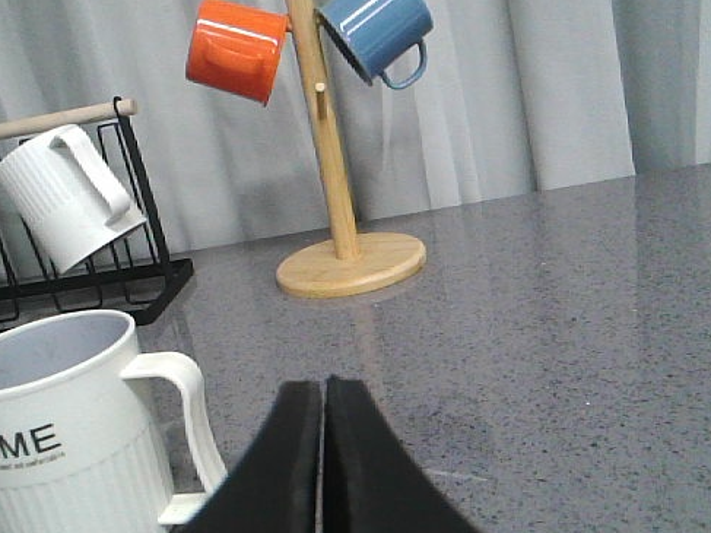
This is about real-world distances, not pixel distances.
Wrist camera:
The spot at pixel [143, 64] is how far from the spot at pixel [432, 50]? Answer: 28.9 centimetres
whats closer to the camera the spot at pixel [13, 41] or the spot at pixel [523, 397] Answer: the spot at pixel [523, 397]
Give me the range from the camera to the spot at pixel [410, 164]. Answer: 73.1 centimetres
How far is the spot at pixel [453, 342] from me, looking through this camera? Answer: 46.1 centimetres
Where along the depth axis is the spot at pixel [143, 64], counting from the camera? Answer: 71.8 centimetres
